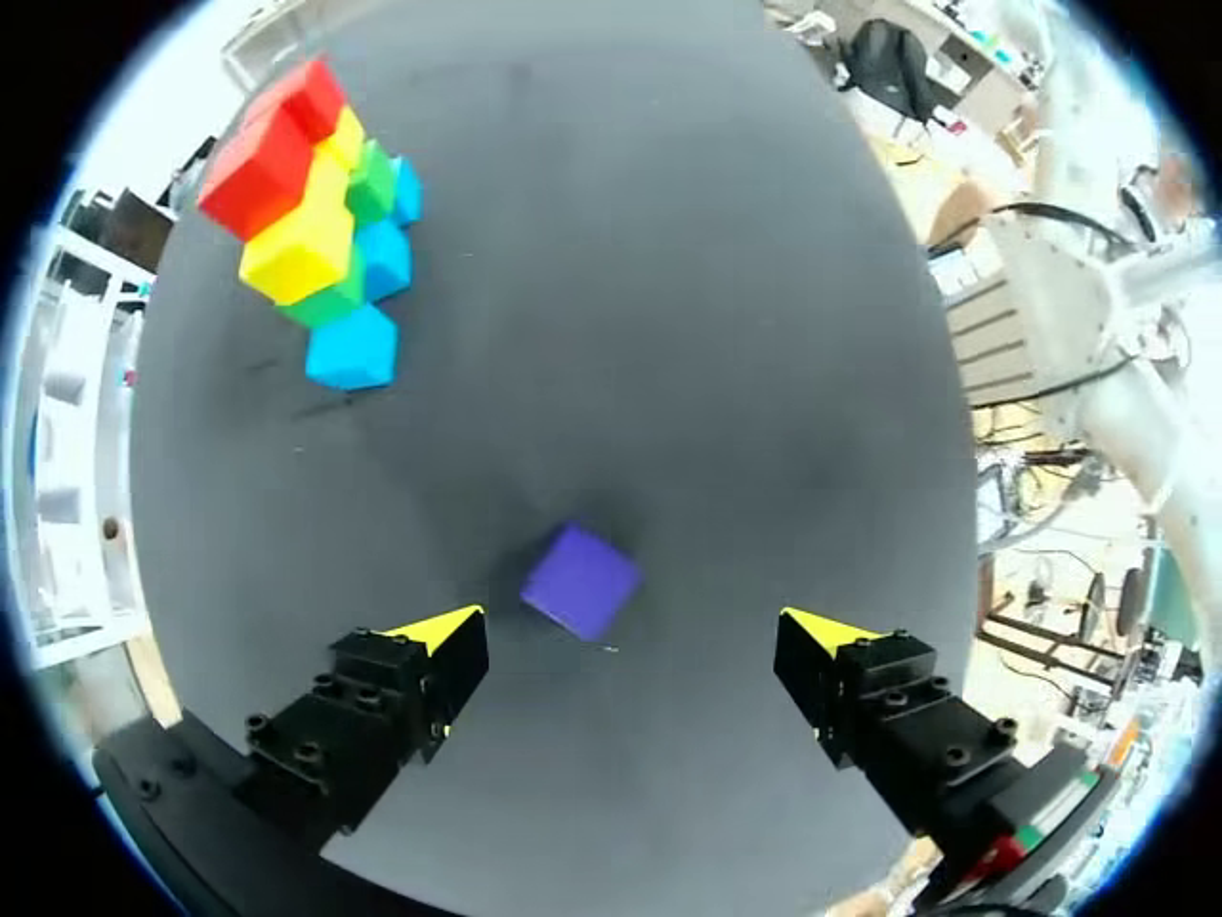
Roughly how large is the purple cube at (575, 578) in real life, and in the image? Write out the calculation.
Actual span ≈ 3.3 cm
Opposite edges: (543, 557), (621, 609)
Span in pixels = √((621 - 543)² + (609 - 557)²) = 94 px
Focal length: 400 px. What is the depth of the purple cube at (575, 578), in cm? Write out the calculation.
Distance from the camera = focal length · actual span / span in pixels = 400 · 3.3 / 94 = 14.0 cm
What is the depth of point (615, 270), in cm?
17.0
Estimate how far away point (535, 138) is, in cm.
17.1
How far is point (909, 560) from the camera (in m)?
0.17
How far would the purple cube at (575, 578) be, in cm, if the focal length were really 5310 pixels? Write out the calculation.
Distance from the camera = focal length · actual span / span in pixels = 5310 · 3.3 / 94 = 186.4 cm
